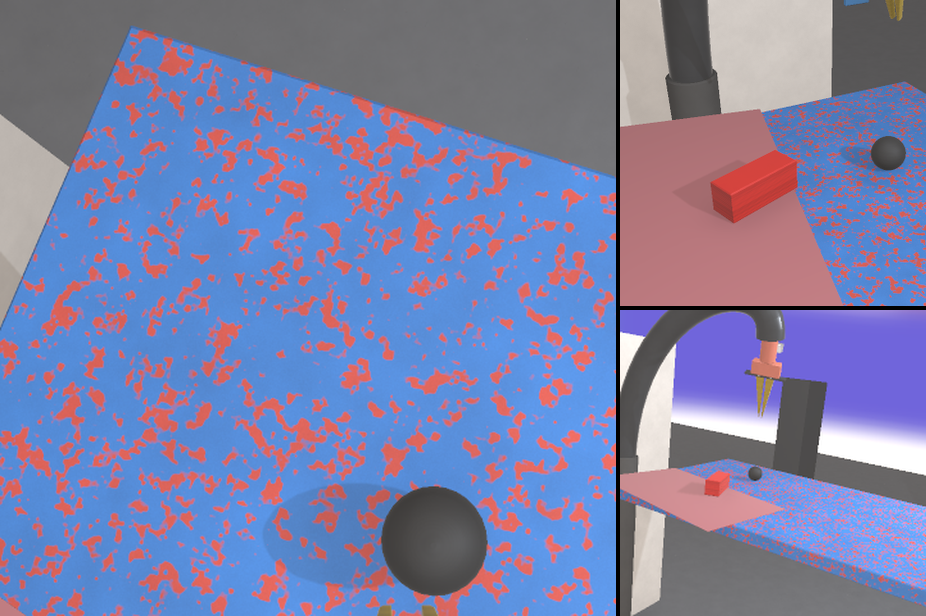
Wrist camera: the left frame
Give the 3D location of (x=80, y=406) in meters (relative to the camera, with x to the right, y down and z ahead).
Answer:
(-0.105, 0.045, 0.395)

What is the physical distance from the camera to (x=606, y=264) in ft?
1.206

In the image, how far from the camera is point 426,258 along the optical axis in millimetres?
381

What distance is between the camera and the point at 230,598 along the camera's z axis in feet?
1.212

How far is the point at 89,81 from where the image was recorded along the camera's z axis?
3.936ft

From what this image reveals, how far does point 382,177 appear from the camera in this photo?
15.39 inches

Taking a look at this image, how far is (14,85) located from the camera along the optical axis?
121.7cm

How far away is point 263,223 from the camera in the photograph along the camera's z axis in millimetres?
396

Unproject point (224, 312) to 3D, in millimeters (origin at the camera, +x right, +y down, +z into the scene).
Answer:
(-38, 2, 392)

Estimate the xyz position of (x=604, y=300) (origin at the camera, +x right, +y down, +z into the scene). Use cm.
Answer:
(13.1, -0.3, 36.5)

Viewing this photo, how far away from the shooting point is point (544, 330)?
367 mm

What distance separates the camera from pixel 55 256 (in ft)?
1.346

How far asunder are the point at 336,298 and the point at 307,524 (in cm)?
10.1
